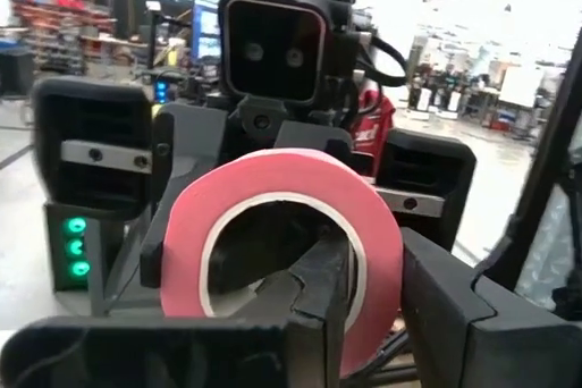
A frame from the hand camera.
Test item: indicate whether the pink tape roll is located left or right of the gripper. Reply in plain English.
left
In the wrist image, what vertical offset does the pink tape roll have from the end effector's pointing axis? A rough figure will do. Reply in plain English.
Target offset 3 cm up.
